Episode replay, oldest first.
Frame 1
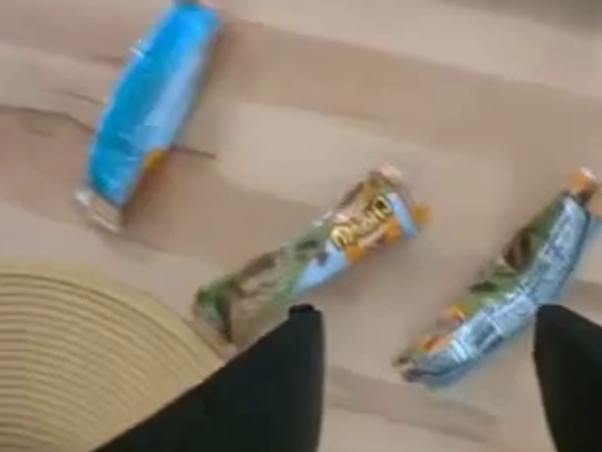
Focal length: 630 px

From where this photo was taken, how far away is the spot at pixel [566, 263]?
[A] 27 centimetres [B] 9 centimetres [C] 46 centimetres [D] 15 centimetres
[A]
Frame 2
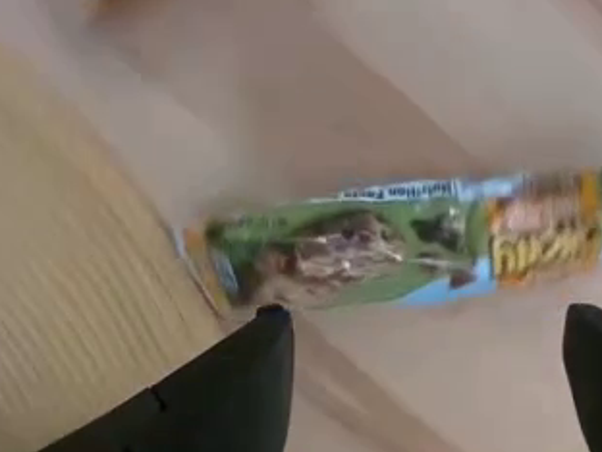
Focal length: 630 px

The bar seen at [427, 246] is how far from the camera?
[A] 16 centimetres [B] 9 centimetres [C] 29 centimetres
[A]
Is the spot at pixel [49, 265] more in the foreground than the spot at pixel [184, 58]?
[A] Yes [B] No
[B]
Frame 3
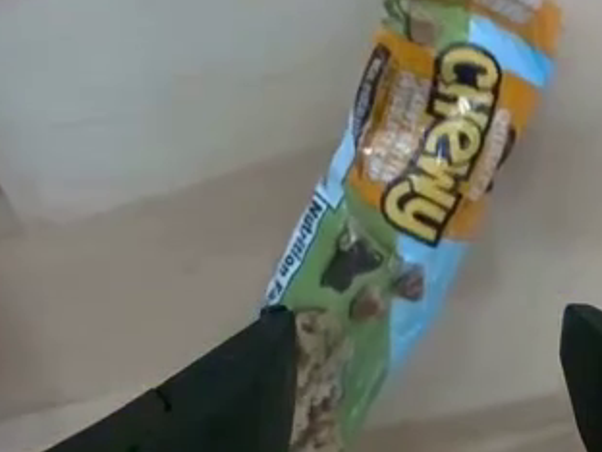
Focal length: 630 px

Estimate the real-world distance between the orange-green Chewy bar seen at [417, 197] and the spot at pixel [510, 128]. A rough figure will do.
2 centimetres
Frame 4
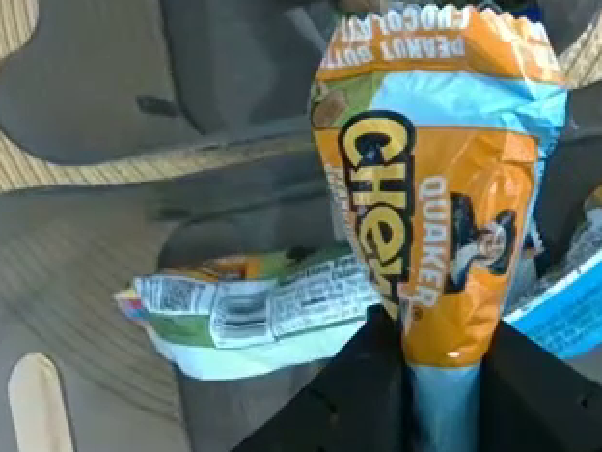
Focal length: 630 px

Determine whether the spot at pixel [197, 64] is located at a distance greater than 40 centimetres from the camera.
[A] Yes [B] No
[B]
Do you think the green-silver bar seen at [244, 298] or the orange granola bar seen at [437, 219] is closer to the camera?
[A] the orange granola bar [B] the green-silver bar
[A]
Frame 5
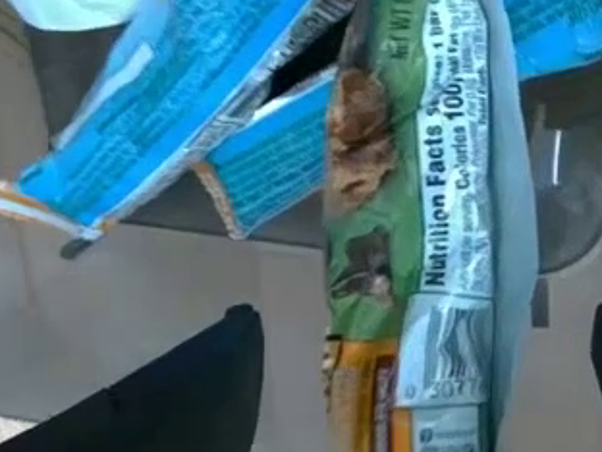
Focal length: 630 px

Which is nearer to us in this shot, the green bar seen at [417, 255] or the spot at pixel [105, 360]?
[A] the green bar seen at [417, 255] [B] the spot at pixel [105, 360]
[A]
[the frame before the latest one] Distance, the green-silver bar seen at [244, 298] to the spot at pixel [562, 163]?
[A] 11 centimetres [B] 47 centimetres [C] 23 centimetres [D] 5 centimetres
[A]
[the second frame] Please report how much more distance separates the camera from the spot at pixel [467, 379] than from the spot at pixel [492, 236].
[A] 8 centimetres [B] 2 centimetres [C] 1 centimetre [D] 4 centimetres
[D]
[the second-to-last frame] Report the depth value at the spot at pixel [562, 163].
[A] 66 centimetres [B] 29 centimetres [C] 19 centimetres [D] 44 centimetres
[C]
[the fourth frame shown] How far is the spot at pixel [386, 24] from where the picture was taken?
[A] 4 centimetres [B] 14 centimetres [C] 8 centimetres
[C]
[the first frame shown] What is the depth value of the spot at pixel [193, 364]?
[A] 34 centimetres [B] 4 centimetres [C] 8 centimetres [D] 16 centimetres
[A]
